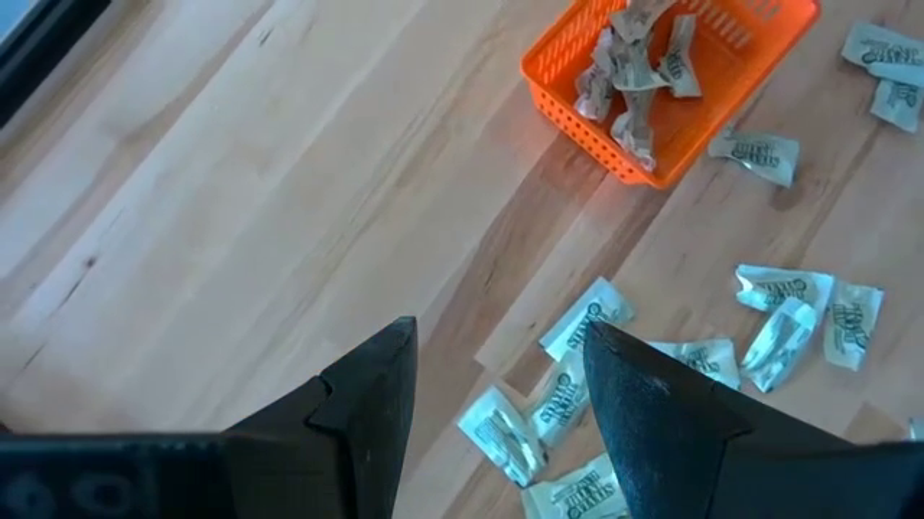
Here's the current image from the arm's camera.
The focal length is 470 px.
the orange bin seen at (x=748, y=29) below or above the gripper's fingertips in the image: above
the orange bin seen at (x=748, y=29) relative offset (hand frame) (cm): 18.0 right, 9.7 up, 25.1 forward
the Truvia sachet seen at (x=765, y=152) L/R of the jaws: right
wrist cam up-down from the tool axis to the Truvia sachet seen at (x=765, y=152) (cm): 1.8 up
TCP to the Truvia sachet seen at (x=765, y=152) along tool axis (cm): 23.4
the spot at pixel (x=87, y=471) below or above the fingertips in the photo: below
